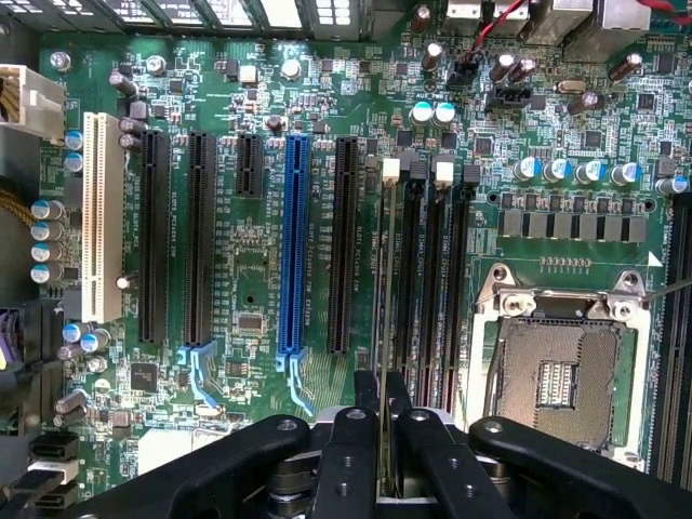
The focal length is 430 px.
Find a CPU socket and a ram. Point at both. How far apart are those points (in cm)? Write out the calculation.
CPU socket: pixel (562, 368), depth ≈ 18.3 cm
Ram: pixel (381, 292), depth ≈ 18.4 cm
Offset across the image ≈ 8.5 cm
Depth offset = 18.4 - 18.3 = 0.1 cm
Straight-line distance = √(offset across the image² + depth offset²) = √(8.5² + 0.1²) = 8.5 cm
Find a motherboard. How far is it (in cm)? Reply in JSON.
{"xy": [249, 292], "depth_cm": 18.7}
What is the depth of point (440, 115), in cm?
17.1
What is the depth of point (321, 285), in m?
0.186
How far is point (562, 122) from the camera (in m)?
0.179
